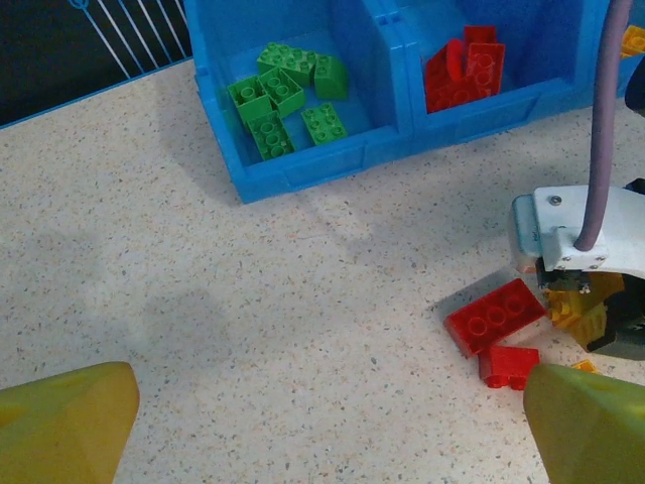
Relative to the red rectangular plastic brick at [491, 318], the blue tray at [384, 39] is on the left in the image.
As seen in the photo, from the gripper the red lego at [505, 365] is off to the right.
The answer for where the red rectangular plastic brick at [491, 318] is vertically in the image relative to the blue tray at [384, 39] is down.
